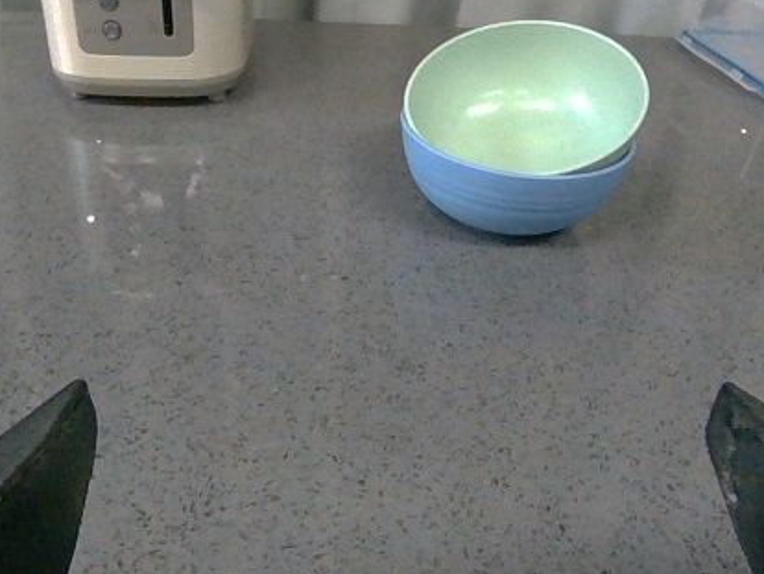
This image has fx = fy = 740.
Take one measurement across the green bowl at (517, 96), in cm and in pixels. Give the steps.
True size ≈ 13.1 cm
Edges: (407, 86), (646, 106)
Size in the image = √((646 - 407)² + (106 - 86)²) = 240 px
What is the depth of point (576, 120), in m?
0.445
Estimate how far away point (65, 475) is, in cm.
8.9
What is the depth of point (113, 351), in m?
0.332
